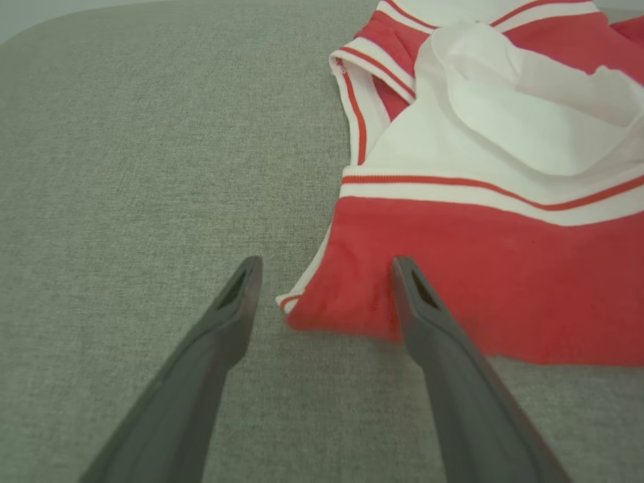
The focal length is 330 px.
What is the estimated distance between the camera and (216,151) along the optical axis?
0.162 meters

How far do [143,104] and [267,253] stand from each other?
129 millimetres

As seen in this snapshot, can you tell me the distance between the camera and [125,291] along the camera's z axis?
13.0 centimetres

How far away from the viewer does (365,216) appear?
4.73 inches

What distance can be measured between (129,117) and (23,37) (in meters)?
0.217

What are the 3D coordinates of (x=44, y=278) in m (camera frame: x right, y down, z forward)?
(-0.118, 0.016, 0.136)

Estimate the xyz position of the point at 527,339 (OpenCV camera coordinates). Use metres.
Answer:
(0.069, 0.033, 0.108)

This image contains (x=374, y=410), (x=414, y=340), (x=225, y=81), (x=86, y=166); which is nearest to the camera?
(x=414, y=340)

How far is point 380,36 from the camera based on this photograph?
0.174 m

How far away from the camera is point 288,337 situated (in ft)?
0.388

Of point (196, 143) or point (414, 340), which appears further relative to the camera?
point (196, 143)

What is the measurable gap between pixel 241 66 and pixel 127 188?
10.5 cm

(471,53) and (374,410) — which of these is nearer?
(374,410)

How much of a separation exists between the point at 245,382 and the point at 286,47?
0.201 meters

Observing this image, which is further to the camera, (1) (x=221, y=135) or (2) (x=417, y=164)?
(1) (x=221, y=135)

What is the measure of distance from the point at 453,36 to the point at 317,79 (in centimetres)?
7.5

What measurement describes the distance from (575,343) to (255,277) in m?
0.107

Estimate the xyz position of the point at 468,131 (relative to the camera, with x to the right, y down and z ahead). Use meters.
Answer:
(0.063, -0.047, 0.138)

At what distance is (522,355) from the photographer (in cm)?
10.9

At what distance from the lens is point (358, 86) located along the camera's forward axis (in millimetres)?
177

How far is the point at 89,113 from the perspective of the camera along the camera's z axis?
0.187 m

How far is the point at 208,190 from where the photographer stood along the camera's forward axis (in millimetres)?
150

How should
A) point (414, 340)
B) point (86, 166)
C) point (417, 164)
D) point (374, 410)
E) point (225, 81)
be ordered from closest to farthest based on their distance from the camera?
point (414, 340) < point (374, 410) < point (417, 164) < point (86, 166) < point (225, 81)
